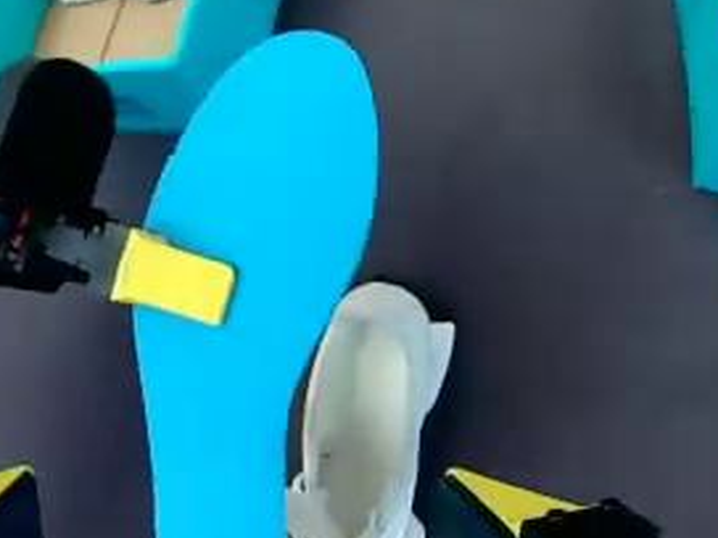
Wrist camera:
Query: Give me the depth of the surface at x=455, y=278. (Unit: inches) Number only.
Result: 17.7
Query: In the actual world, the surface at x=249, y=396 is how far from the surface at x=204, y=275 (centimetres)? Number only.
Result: 4.7
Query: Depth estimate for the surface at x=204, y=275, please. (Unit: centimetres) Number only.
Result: 19.0
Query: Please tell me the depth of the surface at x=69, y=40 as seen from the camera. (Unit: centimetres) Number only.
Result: 59.3
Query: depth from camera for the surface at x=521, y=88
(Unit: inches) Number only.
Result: 18.1
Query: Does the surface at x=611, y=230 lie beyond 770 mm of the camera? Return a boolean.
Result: False
